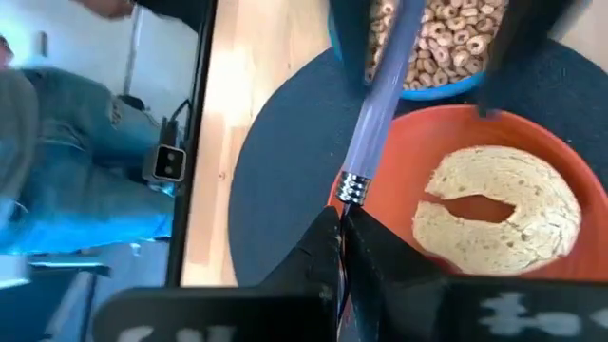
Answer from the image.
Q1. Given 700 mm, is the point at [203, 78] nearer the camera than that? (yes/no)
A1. Yes.

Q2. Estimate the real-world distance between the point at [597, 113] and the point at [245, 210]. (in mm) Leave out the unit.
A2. 335

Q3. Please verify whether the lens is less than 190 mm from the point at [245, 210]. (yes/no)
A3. No.

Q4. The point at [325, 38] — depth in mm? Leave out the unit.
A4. 360

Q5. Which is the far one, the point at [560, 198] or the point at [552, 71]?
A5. point at [552, 71]

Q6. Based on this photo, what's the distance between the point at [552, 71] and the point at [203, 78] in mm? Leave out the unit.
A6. 408

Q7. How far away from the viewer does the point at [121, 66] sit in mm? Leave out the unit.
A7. 2046

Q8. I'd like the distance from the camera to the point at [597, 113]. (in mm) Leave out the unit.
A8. 227

